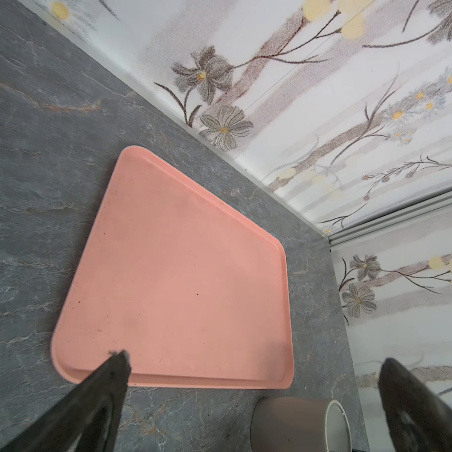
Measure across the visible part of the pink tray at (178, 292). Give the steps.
Real size ≈ 27.2 cm
Opposite edges: (171, 386), (181, 173)
Size in pixels = √((181 - 171)² + (386 - 173)²) = 213 px
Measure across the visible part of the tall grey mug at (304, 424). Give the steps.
Real size ≈ 13.5 cm
Opposite edges: (251, 424), (348, 424)
Size in pixels = 348 - 251 = 97 px
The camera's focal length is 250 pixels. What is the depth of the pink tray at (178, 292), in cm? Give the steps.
Distance = focal length · real size / size in pixels = 250 · 27.2 / 213 = 31.9 cm
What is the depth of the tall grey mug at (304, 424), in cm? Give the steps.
Distance = focal length · real size / size in pixels = 250 · 13.5 / 97 = 34.8 cm
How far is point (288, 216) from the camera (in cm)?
68.3
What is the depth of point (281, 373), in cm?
44.1
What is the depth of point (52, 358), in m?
0.214
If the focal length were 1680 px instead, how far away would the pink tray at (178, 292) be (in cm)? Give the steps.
Distance = focal length · real size / size in pixels = 1680 · 27.2 / 213 = 214.5 cm
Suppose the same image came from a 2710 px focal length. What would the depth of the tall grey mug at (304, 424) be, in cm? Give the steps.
Distance = focal length · real size / size in pixels = 2710 · 13.5 / 97 = 377.2 cm
